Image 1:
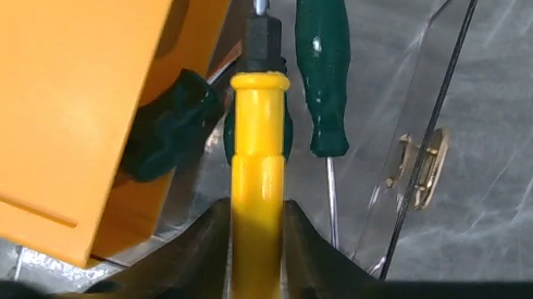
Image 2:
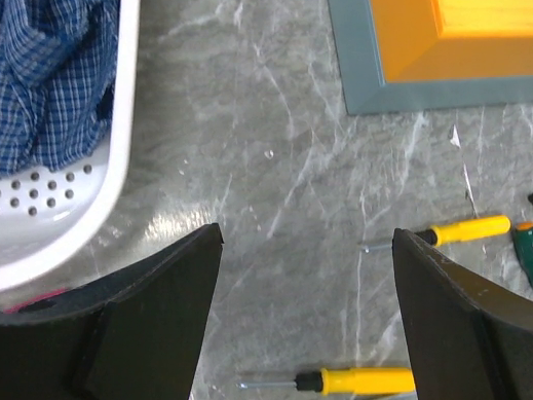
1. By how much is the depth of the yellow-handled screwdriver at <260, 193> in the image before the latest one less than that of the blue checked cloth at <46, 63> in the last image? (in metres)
0.105 m
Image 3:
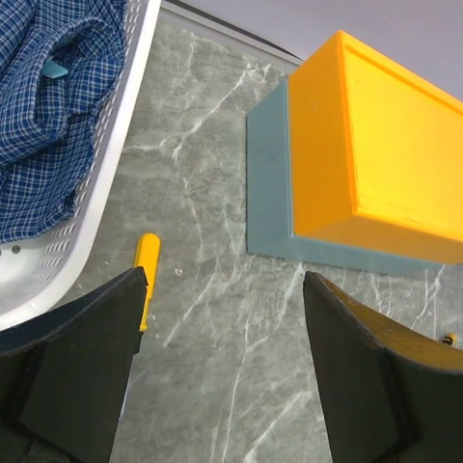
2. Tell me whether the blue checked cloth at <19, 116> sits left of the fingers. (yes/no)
yes
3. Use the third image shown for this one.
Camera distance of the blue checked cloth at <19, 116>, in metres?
0.232 m
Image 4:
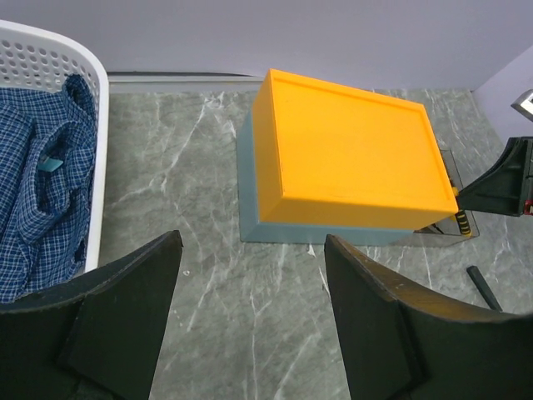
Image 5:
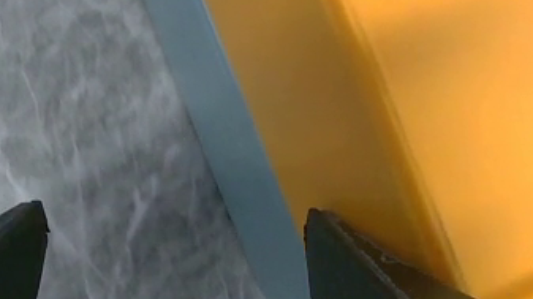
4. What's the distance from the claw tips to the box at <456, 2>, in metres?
0.078 m
